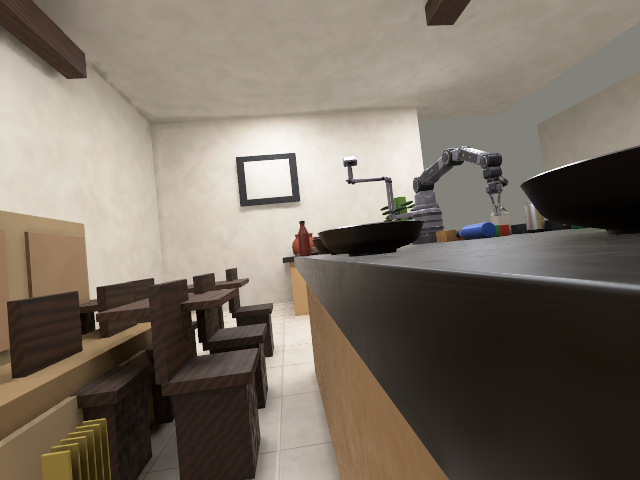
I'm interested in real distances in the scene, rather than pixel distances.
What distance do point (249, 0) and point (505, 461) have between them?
15.272 ft

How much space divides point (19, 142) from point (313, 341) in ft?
11.08

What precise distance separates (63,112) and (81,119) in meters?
0.35

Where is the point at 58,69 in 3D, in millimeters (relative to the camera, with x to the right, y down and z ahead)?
(-2914, -1900, 3643)

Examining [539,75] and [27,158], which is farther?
[539,75]

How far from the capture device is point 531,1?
4.22 metres

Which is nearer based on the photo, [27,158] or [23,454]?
[23,454]

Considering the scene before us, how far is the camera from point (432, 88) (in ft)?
20.78

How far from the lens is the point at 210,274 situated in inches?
87.24

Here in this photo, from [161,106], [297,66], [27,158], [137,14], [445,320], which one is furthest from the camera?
[161,106]

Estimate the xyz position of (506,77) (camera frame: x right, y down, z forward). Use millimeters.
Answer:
(3540, -3085, 6206)

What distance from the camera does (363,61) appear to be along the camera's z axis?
517.2cm

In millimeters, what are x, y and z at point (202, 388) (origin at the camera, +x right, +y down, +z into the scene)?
(-481, 608, 1339)

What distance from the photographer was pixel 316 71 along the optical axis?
5314 millimetres

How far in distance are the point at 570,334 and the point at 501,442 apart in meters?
0.04

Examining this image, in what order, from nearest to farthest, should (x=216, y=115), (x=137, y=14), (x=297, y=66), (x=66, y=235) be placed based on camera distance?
1. (x=66, y=235)
2. (x=137, y=14)
3. (x=297, y=66)
4. (x=216, y=115)

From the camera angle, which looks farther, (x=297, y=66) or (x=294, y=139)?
(x=294, y=139)

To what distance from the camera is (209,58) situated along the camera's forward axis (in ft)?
15.38

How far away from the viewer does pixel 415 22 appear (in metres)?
4.39

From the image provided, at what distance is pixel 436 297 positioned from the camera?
0.378ft

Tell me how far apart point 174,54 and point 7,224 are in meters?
3.77

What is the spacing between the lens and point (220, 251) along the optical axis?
649.2 cm

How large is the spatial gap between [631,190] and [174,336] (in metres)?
1.56
